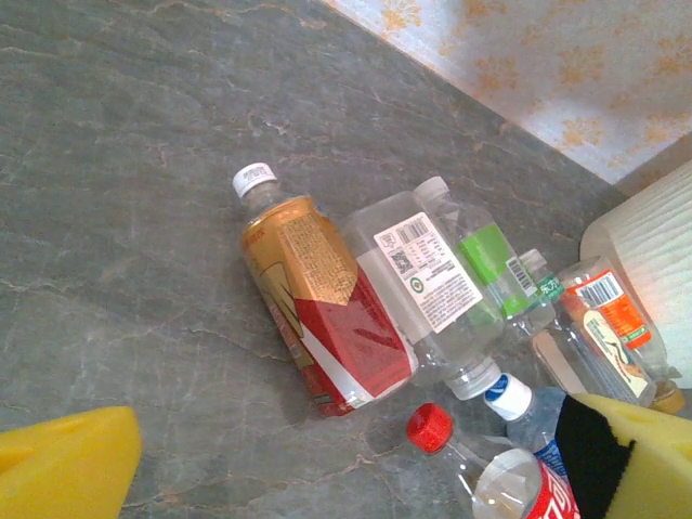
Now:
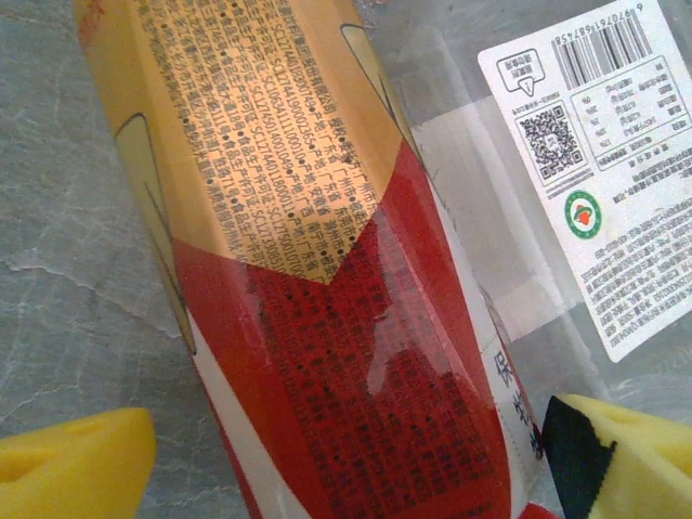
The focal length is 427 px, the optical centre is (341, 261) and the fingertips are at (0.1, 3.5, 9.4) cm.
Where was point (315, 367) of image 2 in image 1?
[346, 330]
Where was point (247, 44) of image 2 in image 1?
[313, 240]
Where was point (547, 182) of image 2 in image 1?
[402, 275]
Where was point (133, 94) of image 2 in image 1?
[276, 257]
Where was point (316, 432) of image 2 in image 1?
[350, 349]
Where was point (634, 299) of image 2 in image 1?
[439, 312]
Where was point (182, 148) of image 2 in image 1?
[298, 270]
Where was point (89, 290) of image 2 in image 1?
[225, 338]
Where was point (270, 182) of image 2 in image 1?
[325, 278]
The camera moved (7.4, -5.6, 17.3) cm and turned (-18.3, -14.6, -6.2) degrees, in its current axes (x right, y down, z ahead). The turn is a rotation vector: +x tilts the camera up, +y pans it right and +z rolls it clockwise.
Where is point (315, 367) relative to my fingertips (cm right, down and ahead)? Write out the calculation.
In image 1: (346, 330)
Lens distortion: small
With the camera's turn undone = (346, 330) rotated by (18.3, 14.6, 6.2) degrees = (458, 198)
Disparity in y = 198 - 367 = -169 px
Pixels from centre = 198 - 261 = -63 px
Depth = (focal length * move down - pixels from centre * move ahead) / disparity = (427 * (-5.6) - (-63) * 17.3) / (-169) = (-2391.2 - (-1089.9)) / (-169) = -1301.3 / (-169) = 7.7 cm
Right of the camera = (x - centre x) * depth / focal length = (315 - 341) * 7.7 / 427 = -0.5 cm
Down from the camera = (y - centre y) * depth / focal length = (367 - 261) * 7.7 / 427 = 1.9 cm
Offset = (right, down, depth) - fingertips = (-0.5, 1.9, 7.7) - (0.1, 3.5, 9.4) = (-0.6, -1.6, -1.7) cm
Is that point where the fingertips would close? no
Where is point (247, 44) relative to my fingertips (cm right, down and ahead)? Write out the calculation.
In image 1: (313, 240)
Lens distortion: small
With the camera's turn undone = (313, 240) rotated by (18.3, 14.6, 6.2) degrees = (436, 97)
Disparity in x = 436 - 247 = 189 px
Pixels from centre = 436 - 341 = 95 px
Depth = (focal length * move right - pixels from centre * move ahead) / disparity = (427 * 7.4 - 95 * 17.3) / 189 = (3159.8 - 1643.5) / 189 = 1516.3 / 189 = 8.0 cm
Right of the camera = (x - centre x) * depth / focal length = (247 - 341) * 8.0 / 427 = -1.8 cm
Down from the camera = (y - centre y) * depth / focal length = (44 - 261) * 8.0 / 427 = -4.1 cm
Offset = (right, down, depth) - fingertips = (-1.8, -4.1, 8.0) - (0.1, 3.5, 9.4) = (-1.9, -7.6, -1.4) cm
Is that point where the fingertips would close? no
